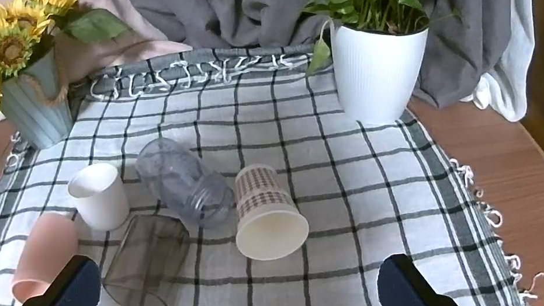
If this photo were flipped top-to-bottom, on which side would the white plant pot at (x=377, y=68) appear, right or left?
Right
If you traced a finger across the picture starting from its right side, would it hit the patterned paper cup at (x=273, y=229) after the pink cup at (x=49, y=250)?
No
Plotting raw top-origin pixel (x, y) centers on a standard y-up chart, which point sits nearer the chart's bottom, the white cup at (x=98, y=192) or the pink cup at (x=49, y=250)?
The white cup
